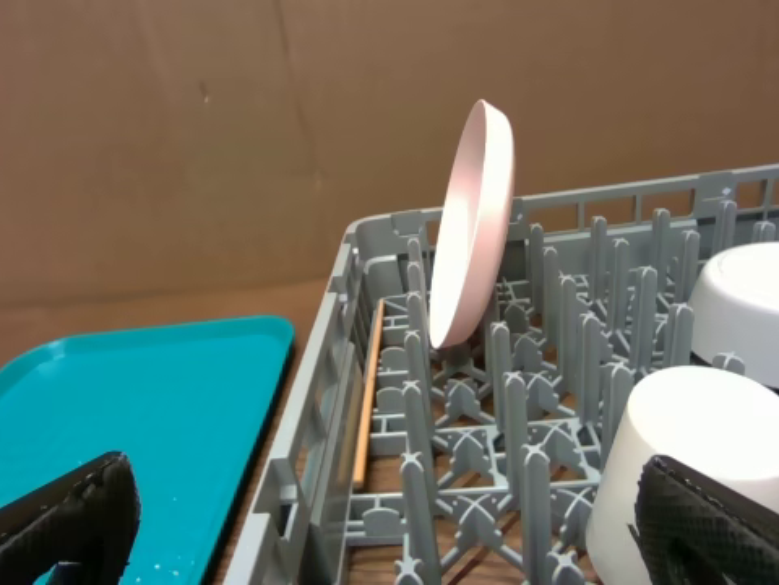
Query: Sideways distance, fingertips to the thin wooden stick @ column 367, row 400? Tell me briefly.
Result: Something like 14 mm left.
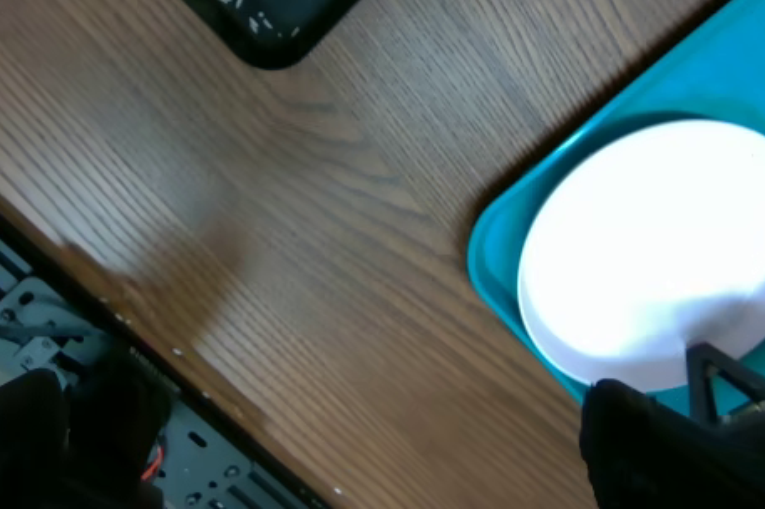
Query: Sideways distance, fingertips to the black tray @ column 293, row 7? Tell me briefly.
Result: Something like 19 mm left.
